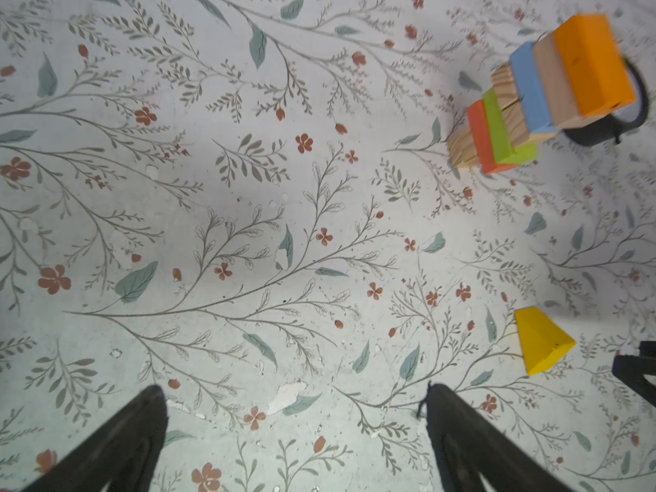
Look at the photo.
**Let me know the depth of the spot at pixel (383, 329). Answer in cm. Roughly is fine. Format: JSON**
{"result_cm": 25}

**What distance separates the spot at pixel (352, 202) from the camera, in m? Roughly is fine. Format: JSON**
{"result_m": 0.25}

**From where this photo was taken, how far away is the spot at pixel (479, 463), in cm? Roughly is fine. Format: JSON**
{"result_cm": 7}

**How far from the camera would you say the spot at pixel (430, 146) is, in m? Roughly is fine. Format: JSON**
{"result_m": 0.29}

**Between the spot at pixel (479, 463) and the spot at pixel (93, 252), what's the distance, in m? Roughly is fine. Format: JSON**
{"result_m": 0.23}

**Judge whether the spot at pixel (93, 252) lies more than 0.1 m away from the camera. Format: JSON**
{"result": true}

